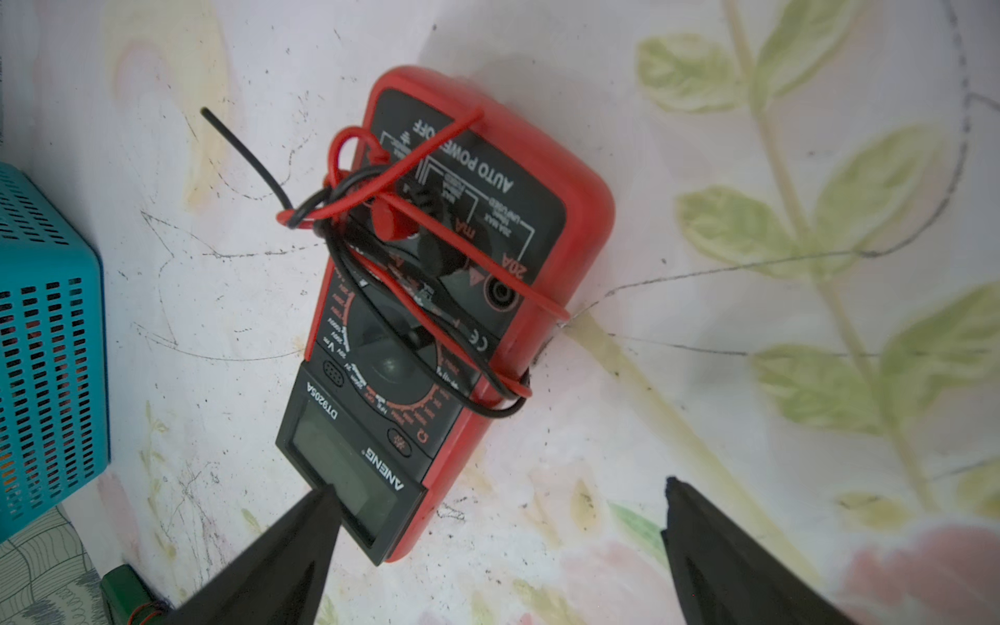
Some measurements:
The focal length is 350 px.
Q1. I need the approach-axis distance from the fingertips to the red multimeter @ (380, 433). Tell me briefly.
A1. 0.044 metres ahead.

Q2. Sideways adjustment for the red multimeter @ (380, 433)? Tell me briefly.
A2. 0.048 metres left, roughly.

